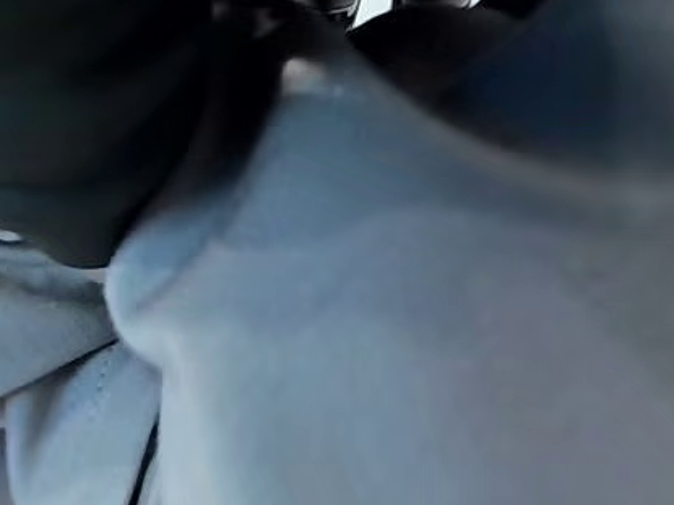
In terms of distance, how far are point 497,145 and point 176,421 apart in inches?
2.65

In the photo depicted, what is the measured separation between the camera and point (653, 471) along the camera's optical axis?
8.2cm

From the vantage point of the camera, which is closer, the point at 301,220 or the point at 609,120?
the point at 301,220

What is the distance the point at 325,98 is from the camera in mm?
75

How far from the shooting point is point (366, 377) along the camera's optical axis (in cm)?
9.3

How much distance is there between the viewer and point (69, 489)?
0.276 ft

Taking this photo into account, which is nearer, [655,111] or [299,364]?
[299,364]

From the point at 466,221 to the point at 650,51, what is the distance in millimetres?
51

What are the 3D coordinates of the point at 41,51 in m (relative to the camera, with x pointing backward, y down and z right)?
(-0.060, -0.025, -0.037)

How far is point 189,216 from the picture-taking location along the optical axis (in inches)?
3.16

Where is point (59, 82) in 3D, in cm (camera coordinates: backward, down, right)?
(-6.2, -2.2, -3.5)

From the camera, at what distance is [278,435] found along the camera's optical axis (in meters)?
0.066

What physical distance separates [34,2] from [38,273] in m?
0.050

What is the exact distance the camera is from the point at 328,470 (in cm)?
8.8

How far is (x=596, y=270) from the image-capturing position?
3.89 inches

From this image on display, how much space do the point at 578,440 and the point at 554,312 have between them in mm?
21

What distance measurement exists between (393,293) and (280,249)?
0.030m

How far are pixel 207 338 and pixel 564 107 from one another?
71mm

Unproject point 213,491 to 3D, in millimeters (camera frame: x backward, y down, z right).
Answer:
(-64, 30, -16)

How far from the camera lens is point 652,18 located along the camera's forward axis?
10.9cm
